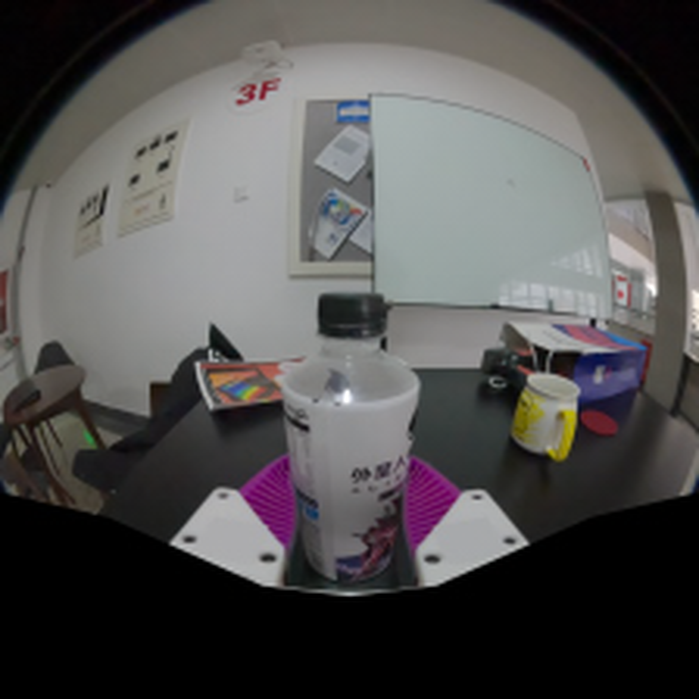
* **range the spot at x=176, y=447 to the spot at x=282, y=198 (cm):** 123.5
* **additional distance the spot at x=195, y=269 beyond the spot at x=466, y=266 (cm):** 42.3
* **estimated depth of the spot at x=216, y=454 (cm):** 27.8
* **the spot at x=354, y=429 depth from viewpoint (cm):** 9.4
